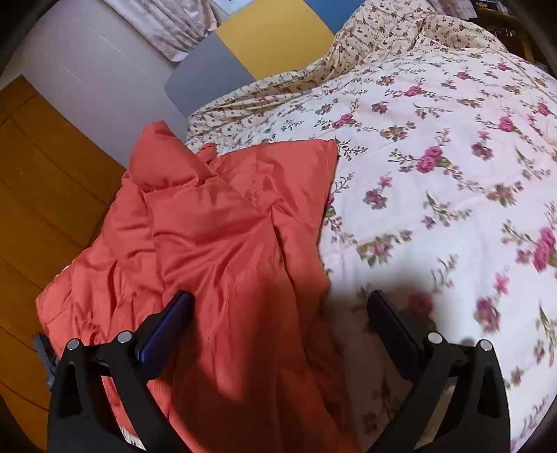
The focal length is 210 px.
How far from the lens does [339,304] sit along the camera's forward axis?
0.12m

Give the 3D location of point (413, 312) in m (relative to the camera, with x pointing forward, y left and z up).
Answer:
(0.089, -0.069, -0.041)

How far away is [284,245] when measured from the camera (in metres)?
0.14

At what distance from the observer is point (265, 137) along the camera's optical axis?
300 mm

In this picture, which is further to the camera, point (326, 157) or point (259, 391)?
point (326, 157)

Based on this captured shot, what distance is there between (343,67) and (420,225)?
76.9 cm

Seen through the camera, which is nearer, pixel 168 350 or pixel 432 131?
pixel 168 350

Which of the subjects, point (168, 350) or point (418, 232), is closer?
point (168, 350)

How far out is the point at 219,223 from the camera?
0.13 metres

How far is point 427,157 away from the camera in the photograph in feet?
0.42

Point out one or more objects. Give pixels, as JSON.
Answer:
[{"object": "wooden floor", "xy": [38, 195]}]

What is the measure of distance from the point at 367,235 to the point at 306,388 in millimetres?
99

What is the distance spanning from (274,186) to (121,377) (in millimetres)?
151

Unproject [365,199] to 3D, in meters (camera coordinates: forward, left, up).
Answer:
(0.148, -0.064, 0.025)

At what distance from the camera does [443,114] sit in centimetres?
13.0

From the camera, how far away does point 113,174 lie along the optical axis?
1292 millimetres

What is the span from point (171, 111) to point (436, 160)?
1448 mm

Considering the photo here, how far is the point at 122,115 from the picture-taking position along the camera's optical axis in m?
1.03
